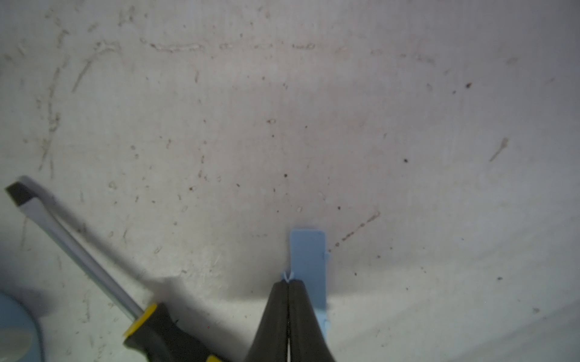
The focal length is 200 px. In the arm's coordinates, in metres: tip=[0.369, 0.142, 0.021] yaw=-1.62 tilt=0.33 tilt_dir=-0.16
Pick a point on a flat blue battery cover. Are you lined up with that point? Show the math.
Flat blue battery cover: pixel (308, 257)
Spot straight below the gripper: (287, 292)
Gap right in the image ≈ 0.010 m
Gap up in the image ≈ 0.014 m
Image right, in the arm's axes = (cos(yaw), sin(yaw)) = (cos(-1.62), sin(-1.62)) = (-0.049, -0.999)
Image up, in the arm's axes = (-sin(yaw), cos(yaw)) = (0.999, -0.049)
Move = gap right × image right + gap up × image up = 0.010 × (-0.049, -0.999) + 0.014 × (0.999, -0.049) = (0.013, -0.011) m
Goal = tip + move = (0.369, 0.142) + (0.013, -0.011) = (0.382, 0.131) m
Distance to move = √(0.013² + (-0.011)²) = 0.017 m
Lined up (within 0.02 m)? 0.017 < 0.02, so yes
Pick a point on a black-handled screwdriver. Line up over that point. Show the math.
Black-handled screwdriver: pixel (91, 262)
Spot straight below the gripper: (287, 292)
Gap right in the image ≈ -0.092 m
Gap up in the image ≈ 0.013 m
Image right, in the arm's axes = (cos(yaw), sin(yaw)) = (cos(-1.62), sin(-1.62)) = (-0.049, -0.999)
Image up, in the arm's axes = (-sin(yaw), cos(yaw)) = (0.999, -0.049)
Move = gap right × image right + gap up × image up = -0.092 × (-0.049, -0.999) + 0.013 × (0.999, -0.049) = (0.017, 0.091) m
Goal = tip + move = (0.369, 0.142) + (0.017, 0.091) = (0.386, 0.233) m
Distance to move = √(0.017² + 0.091²) = 0.093 m
Already lined up (within 0.02 m)? 0.093 ≥ 0.02, so no
